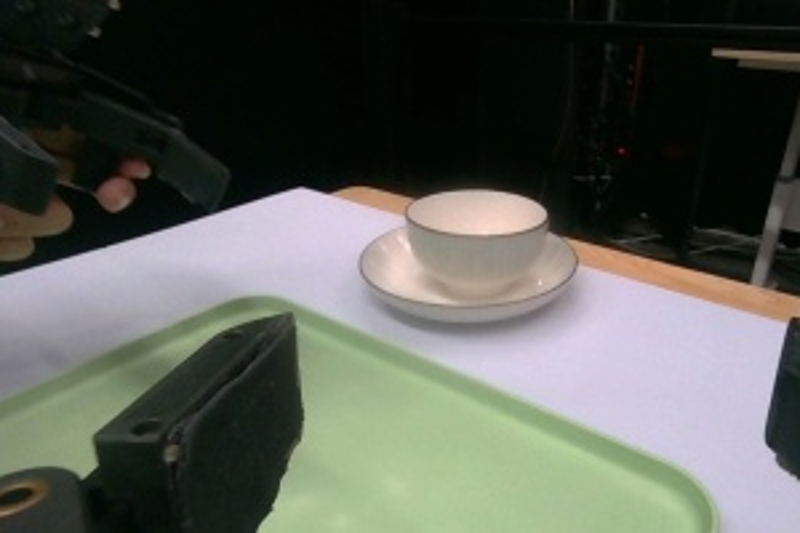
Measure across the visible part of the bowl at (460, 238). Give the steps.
Actual size: about 9.9 cm
Edges: (412, 243), (542, 243)
Size in the image = 542 - 412 = 130 px
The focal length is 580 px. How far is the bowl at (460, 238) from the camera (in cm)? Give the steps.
Distance = focal length * actual size / size in the image = 580 * 9.9 / 130 = 44.2 cm
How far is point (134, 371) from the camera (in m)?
0.39
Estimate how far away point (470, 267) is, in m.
0.43
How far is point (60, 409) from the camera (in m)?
0.35
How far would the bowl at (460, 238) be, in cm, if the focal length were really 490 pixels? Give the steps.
Distance = focal length * actual size / size in the image = 490 * 9.9 / 130 = 37.3 cm
